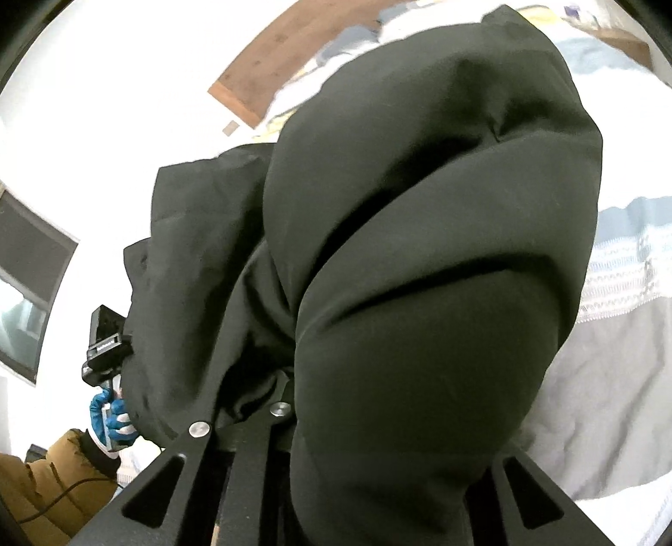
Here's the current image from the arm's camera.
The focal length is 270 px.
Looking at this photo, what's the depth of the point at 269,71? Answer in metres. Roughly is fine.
1.11
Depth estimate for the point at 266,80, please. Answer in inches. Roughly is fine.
46
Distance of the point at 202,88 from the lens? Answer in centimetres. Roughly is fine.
125
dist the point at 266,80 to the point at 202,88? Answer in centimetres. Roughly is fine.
50
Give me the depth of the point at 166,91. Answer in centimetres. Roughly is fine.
127
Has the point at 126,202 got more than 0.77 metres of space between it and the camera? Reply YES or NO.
YES
